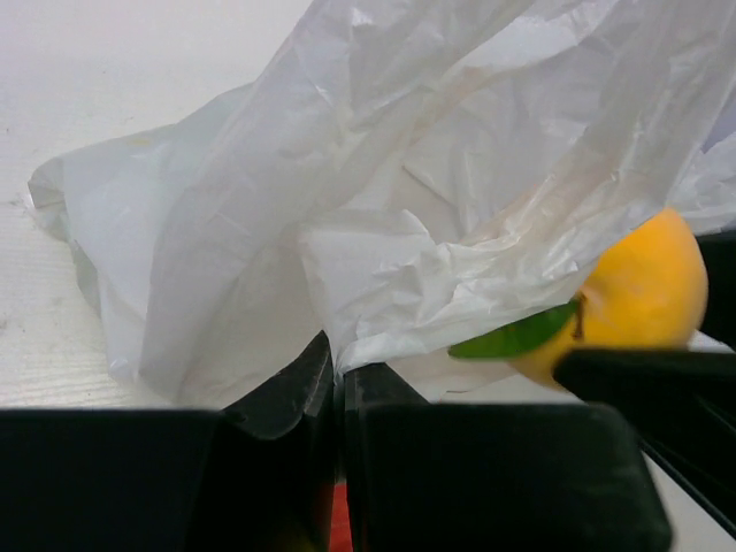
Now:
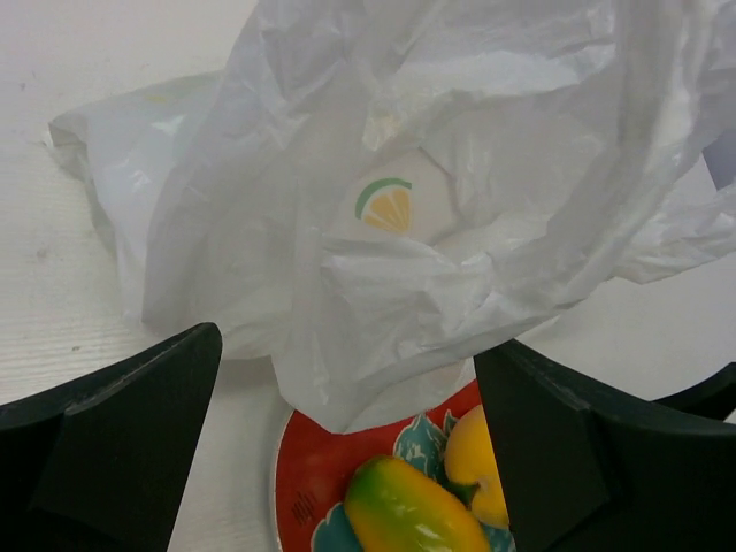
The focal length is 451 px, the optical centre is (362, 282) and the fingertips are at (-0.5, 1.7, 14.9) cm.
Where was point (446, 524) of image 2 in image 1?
out of view
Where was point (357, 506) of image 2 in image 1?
out of view
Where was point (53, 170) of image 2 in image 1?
[29, 233]
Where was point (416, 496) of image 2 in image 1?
out of view
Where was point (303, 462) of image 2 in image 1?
out of view
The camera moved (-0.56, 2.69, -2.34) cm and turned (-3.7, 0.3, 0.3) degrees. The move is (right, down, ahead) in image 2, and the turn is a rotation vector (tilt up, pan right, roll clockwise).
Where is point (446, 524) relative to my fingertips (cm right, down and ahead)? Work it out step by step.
Match in image 1: out of view, so can't triangulate
Depth ≈ 25.8 cm
Right of the camera ≈ 4.9 cm
Down from the camera ≈ 14.0 cm
From the fingertips = (right, down, depth) − fingertips = (4.9, 14.0, 25.8) − (-0.5, 1.7, 14.9) = (5.4, 12.3, 10.9) cm
Is that point where the fingertips would close? no
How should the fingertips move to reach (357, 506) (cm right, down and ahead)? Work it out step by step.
Match in image 1: out of view, so can't triangulate
Depth ≈ 27.0 cm
Right of the camera = (x − centre x) × depth ÷ focal length = (357 − 362) × 27.0 ÷ 451 = -0.3 cm
Down from the camera = (y − centre y) × depth ÷ focal length = (506 − 282) × 27.0 ÷ 451 = 13.4 cm
From the fingertips = (right, down, depth) − fingertips = (-0.3, 13.4, 27.0) − (-0.5, 1.7, 14.9) = (0.2, 11.7, 12.1) cm
Is that point where the fingertips would close? no
